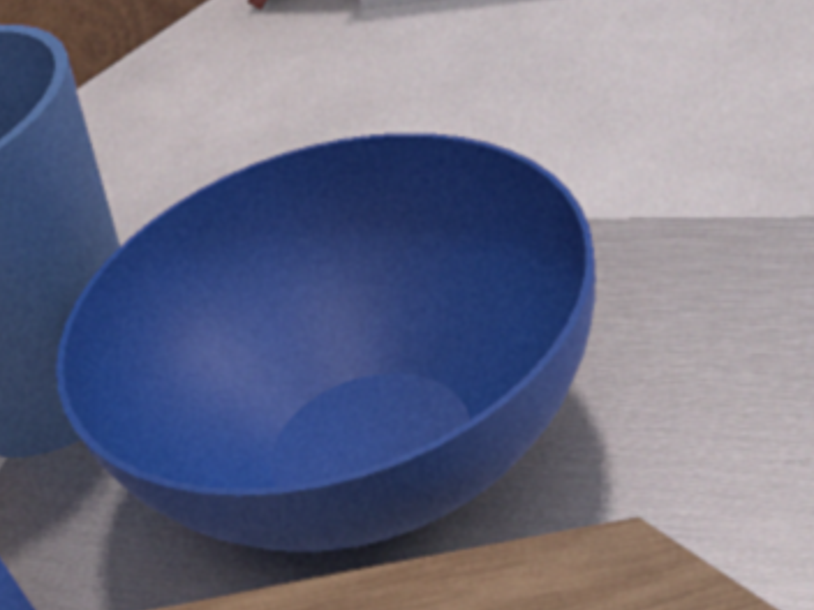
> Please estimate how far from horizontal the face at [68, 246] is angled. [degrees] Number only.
82
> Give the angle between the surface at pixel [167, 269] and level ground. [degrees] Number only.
75
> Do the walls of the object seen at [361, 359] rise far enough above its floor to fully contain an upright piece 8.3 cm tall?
No.
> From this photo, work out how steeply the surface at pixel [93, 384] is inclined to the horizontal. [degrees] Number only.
75
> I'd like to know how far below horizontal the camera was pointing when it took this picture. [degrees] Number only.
38
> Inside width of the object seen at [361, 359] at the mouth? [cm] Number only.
11.7
